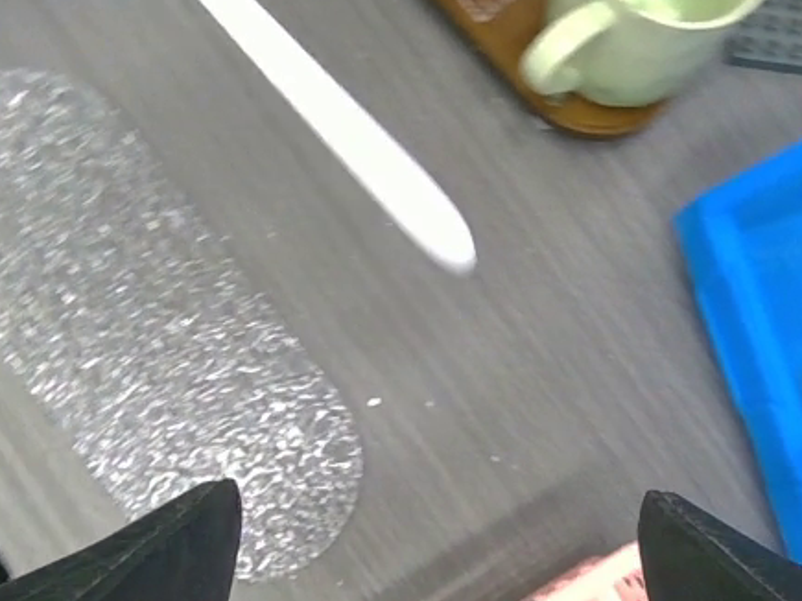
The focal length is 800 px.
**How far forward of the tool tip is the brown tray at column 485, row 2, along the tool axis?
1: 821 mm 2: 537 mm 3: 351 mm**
3

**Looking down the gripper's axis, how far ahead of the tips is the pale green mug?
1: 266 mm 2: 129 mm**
1

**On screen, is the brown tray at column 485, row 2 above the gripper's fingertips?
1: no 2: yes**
2

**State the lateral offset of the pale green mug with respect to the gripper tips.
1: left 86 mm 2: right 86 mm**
2

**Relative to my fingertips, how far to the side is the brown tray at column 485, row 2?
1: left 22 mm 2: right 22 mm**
2

